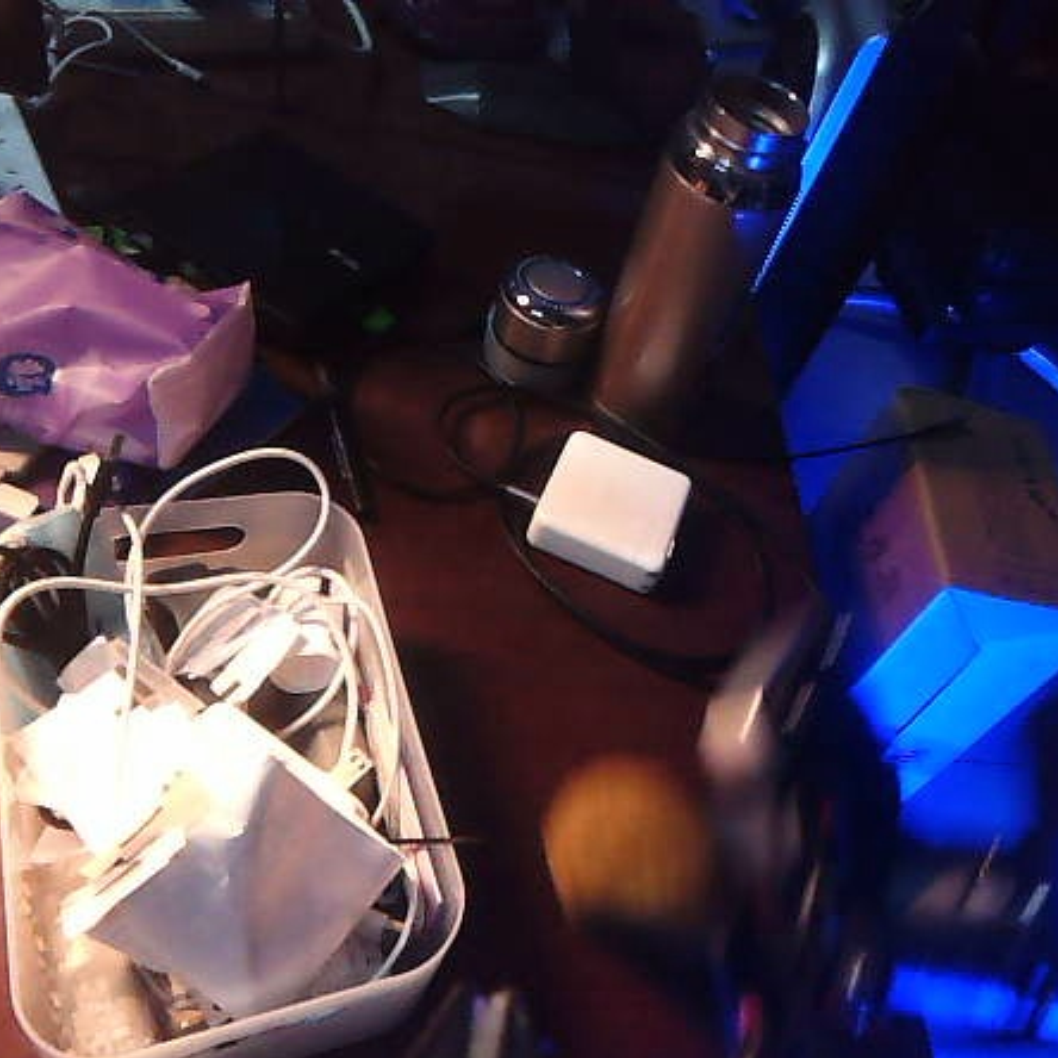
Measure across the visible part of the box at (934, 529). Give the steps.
Physical size ≈ 22.5 cm
Edges: (890, 410), (1004, 715)
Apparent size = √((1004 - 890)² + (715 - 410)²) = 326 px
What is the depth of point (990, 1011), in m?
0.324
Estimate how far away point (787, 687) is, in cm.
33.2
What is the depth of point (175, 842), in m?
0.352
